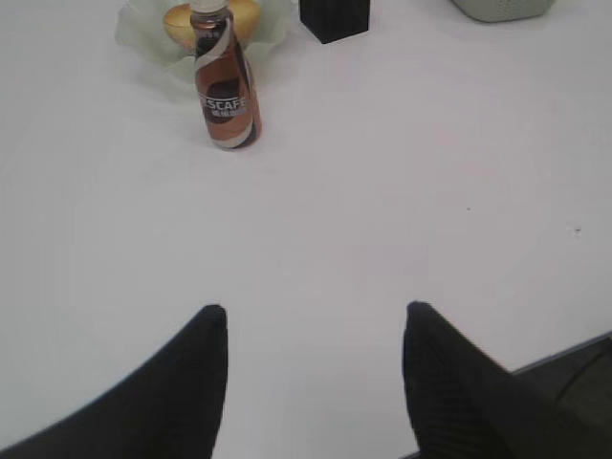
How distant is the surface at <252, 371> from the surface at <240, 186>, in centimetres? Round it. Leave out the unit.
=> 19
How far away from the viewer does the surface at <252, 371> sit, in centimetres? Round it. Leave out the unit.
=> 36
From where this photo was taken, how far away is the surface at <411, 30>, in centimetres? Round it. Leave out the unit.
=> 64
